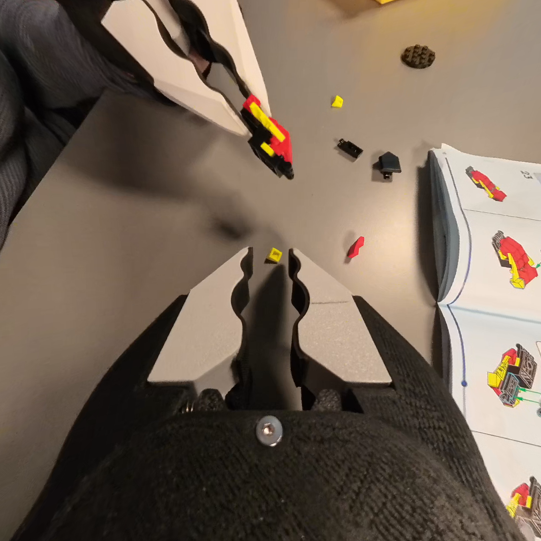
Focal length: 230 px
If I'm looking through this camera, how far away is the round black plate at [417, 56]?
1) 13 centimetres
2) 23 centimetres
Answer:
2
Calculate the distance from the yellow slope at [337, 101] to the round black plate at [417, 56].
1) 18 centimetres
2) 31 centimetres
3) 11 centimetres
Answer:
3
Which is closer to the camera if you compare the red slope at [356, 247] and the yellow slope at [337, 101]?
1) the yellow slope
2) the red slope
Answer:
2
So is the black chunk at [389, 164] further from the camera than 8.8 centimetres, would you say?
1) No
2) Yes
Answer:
2
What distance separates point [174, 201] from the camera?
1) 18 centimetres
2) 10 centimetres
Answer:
1
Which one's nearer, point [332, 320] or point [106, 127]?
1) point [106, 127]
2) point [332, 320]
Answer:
2
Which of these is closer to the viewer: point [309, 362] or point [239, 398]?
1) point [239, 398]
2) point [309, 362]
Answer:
2
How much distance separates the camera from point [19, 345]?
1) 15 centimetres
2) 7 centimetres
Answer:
1
